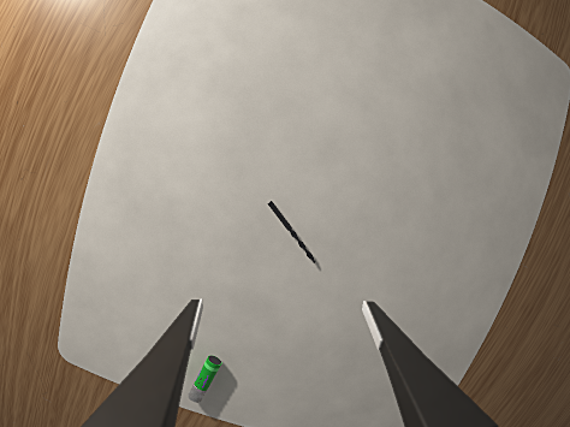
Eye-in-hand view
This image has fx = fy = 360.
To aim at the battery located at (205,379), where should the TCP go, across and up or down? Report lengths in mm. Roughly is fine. left 59 / down 167
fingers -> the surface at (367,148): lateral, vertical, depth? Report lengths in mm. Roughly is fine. right 79 / up 31 / forward 178
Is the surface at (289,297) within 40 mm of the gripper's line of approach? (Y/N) N
